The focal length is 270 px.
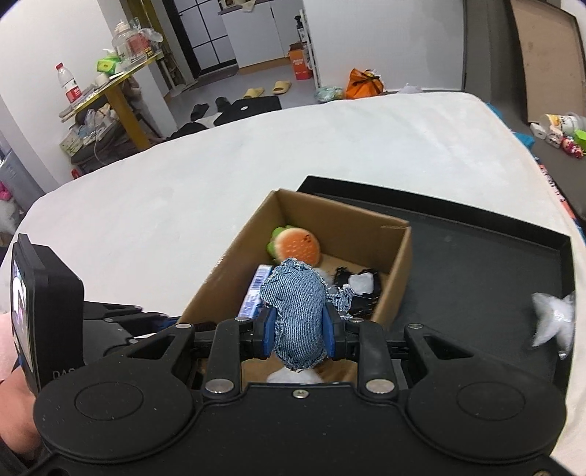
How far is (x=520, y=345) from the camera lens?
0.708 feet

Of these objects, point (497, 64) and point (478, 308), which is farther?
point (497, 64)

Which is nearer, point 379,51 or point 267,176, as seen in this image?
point 267,176

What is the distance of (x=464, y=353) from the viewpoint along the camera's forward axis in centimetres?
6.8

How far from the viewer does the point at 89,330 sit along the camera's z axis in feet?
0.475

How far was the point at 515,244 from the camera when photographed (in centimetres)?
28.5

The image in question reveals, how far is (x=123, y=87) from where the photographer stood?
1.148 meters

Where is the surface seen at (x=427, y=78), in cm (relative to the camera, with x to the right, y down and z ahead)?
(74.6, -96.1, 127.5)

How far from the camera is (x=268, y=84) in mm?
1970

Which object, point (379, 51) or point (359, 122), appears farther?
point (379, 51)

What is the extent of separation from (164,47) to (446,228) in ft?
11.157

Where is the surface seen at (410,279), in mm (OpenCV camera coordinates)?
(130, 45, 303)

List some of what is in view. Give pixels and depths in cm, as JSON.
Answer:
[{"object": "denim stuffed toy", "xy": [297, 304], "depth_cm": 12.8}, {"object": "black tray", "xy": [476, 264], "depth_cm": 28.9}]

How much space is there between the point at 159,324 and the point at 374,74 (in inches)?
57.43

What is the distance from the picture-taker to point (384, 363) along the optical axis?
0.066 metres

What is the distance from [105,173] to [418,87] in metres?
1.585

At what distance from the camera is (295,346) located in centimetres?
12.1

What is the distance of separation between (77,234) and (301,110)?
0.678 metres
